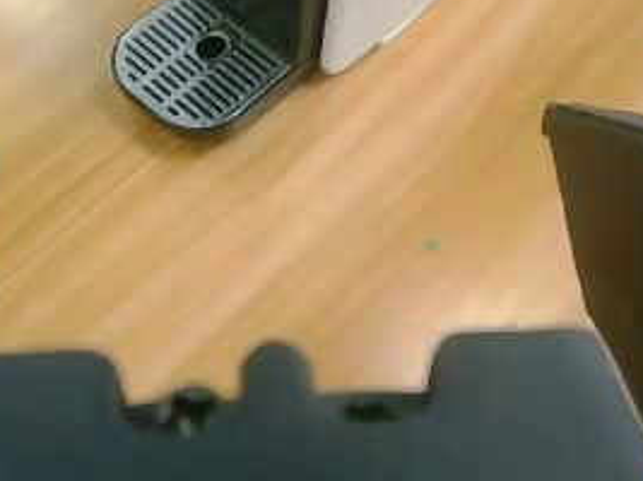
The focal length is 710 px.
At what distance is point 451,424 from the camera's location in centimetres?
5.5

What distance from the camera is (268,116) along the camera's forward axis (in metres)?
0.398

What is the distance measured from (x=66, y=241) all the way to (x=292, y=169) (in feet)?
0.410

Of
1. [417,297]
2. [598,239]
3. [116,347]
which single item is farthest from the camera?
[417,297]

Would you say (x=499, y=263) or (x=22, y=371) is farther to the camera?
(x=499, y=263)

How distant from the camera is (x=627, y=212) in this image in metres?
0.102

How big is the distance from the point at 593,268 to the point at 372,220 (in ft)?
0.885

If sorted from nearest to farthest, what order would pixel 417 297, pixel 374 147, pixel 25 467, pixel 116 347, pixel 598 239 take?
1. pixel 25 467
2. pixel 598 239
3. pixel 116 347
4. pixel 417 297
5. pixel 374 147

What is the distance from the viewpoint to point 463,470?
2.05 inches

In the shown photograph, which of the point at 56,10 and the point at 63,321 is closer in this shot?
the point at 63,321

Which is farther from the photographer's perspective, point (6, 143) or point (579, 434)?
point (6, 143)

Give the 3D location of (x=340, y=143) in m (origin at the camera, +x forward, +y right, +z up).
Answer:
(0.396, 0.011, 0.054)

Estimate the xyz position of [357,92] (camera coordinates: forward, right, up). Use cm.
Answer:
(41.1, 2.1, 8.6)

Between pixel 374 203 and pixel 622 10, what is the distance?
21.4 cm

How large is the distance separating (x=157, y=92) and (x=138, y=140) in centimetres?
3.2

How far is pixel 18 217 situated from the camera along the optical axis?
1.176 feet

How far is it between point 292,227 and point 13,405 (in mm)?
318

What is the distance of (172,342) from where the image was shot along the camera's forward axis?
0.342 meters

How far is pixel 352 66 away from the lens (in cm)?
41.8

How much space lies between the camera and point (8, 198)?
362mm

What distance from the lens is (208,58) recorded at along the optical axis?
14.88 inches

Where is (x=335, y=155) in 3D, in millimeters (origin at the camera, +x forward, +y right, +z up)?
(393, 8, 47)

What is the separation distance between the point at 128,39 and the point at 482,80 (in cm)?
20.5
